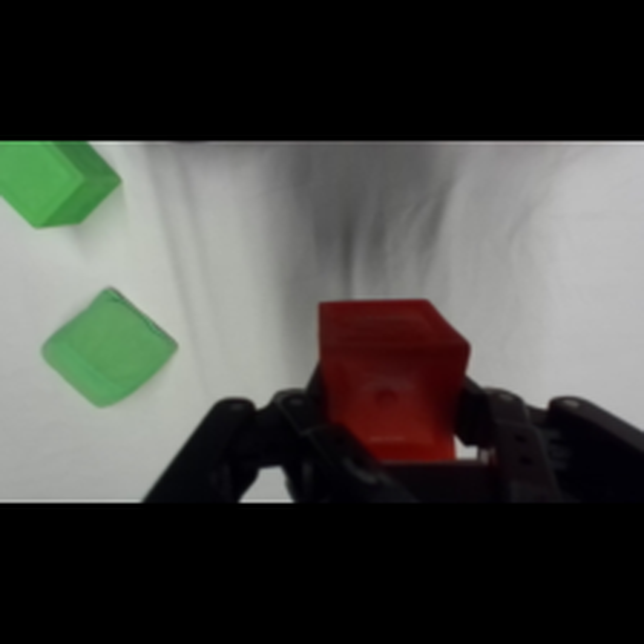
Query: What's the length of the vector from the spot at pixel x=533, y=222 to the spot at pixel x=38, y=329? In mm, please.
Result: Approximately 466 millimeters.
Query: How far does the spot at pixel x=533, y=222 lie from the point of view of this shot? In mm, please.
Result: The depth is 305 millimeters.
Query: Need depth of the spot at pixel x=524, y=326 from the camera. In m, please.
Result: Depth: 0.338 meters.
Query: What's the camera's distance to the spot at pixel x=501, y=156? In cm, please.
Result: About 28.7 centimeters from the camera.
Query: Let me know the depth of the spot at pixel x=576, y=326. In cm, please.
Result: Looks like 33.9 centimeters.
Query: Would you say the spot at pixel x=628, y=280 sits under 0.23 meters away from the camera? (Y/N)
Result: N
